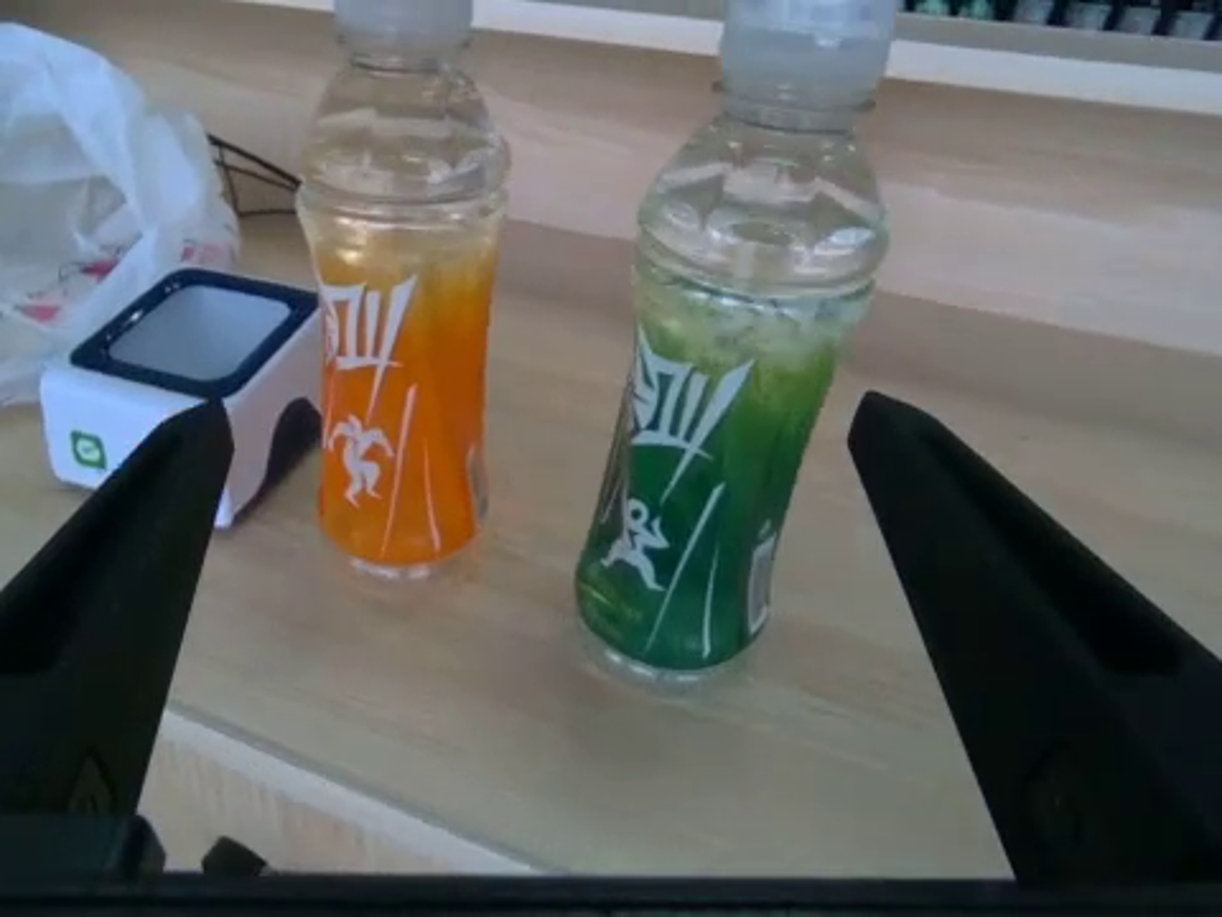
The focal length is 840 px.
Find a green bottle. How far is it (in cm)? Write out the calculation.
Location: (719, 380)
Edge pixels: (636, 295), (839, 360)
Apparent size = sqrt((839 - 636)^2 + (360 - 295)^2) = 213 px
Physical size: about 5.9 cm
Depth = focal length * physical size / apparent size = 840 * 5.9 / 213 = 23.3 cm
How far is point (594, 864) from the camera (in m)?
0.252
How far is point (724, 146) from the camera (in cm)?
22.7
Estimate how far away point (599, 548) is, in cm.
28.8
